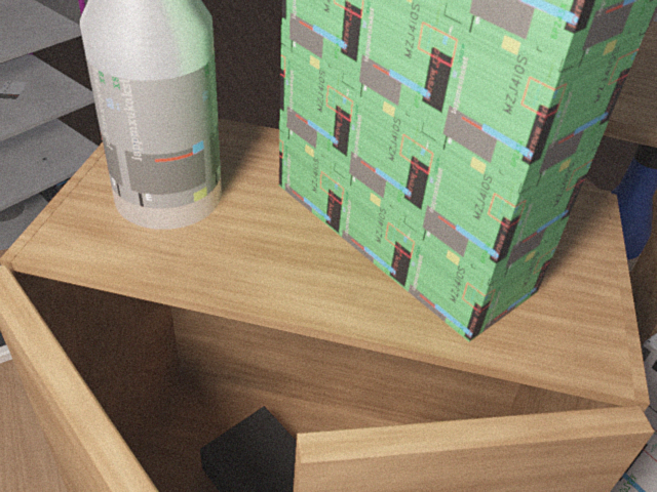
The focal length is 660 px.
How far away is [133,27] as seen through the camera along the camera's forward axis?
29.4cm

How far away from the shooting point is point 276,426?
23.05 inches

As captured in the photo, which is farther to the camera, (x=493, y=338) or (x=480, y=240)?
(x=493, y=338)

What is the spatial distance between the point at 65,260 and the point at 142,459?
30.9cm

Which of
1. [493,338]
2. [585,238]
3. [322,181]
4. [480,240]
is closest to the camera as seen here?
[480,240]

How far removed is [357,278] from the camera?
13.83 inches

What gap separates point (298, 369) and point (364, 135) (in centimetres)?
34.7

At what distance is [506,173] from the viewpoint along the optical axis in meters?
0.261

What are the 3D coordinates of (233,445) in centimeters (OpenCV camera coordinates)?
(-8.2, 17.2, 56.9)

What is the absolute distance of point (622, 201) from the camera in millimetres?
624

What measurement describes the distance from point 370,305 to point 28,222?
172.1 centimetres

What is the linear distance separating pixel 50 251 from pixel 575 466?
0.932 ft

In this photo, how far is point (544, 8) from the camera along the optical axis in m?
0.219

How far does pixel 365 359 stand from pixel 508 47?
0.391 m

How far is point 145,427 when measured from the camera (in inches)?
23.54

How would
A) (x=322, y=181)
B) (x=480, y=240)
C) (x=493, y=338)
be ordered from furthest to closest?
(x=322, y=181), (x=493, y=338), (x=480, y=240)

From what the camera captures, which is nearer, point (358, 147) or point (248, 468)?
point (358, 147)

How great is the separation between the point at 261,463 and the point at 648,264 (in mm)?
455

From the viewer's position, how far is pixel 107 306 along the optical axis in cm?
46.8

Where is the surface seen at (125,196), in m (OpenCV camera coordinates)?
(-0.110, -0.027, 0.359)

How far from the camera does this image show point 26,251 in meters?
0.349

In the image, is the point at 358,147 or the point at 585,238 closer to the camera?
the point at 358,147

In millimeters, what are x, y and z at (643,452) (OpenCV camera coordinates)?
(242, 159, 509)
